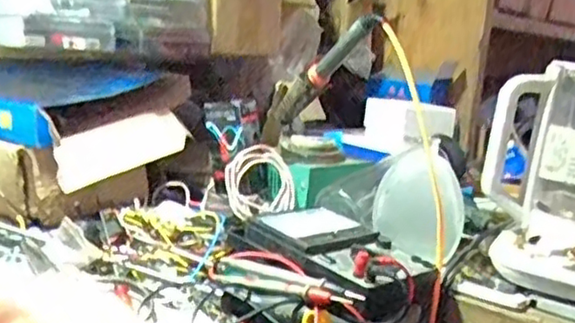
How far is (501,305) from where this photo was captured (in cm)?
62.6

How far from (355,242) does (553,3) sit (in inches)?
35.30

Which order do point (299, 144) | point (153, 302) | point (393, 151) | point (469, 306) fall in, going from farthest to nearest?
1. point (393, 151)
2. point (299, 144)
3. point (469, 306)
4. point (153, 302)

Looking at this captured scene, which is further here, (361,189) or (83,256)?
(361,189)

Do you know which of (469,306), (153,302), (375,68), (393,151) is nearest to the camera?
(153,302)

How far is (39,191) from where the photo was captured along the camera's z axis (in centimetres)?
70.5

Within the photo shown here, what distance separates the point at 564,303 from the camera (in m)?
0.608

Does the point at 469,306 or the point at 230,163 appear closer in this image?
the point at 469,306

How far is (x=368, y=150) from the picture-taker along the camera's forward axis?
938mm

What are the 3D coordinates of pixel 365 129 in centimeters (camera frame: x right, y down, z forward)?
(11.6, -4.8, 100.3)

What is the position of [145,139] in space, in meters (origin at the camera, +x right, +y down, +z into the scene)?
(-0.157, -0.024, 0.746)

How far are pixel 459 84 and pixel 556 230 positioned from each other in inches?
21.34

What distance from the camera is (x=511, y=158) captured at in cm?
89.3

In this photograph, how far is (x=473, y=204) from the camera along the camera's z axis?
80.4 centimetres

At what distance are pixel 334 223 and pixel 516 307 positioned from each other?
0.196 metres

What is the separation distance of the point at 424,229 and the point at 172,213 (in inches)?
10.55

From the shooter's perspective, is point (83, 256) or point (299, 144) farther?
point (299, 144)

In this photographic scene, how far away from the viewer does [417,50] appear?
120.7 cm

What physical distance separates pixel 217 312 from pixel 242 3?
410 mm

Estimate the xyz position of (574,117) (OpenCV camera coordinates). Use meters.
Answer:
(0.308, -0.048, 0.720)

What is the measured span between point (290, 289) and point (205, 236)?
0.168 m

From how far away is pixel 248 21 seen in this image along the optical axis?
2.788 ft

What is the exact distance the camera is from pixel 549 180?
841 mm
